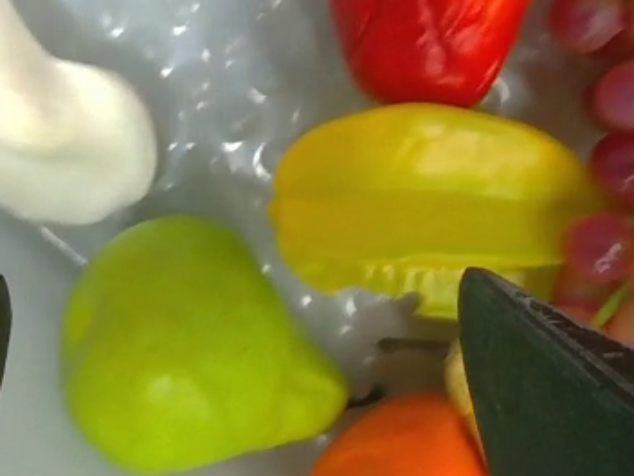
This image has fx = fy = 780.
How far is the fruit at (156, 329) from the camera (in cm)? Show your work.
Physical span ≈ 7.0 cm
Edge pixels: (99, 251), (247, 451)
Span in pixels = √((247 − 99)² + (451 − 251)²) = 249 px
Depth = focal length × physical span ÷ span in pixels = 780 × 7.0 ÷ 249 = 21.9 cm
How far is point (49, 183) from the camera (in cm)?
24.5
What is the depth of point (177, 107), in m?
0.25
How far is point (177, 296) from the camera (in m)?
0.21
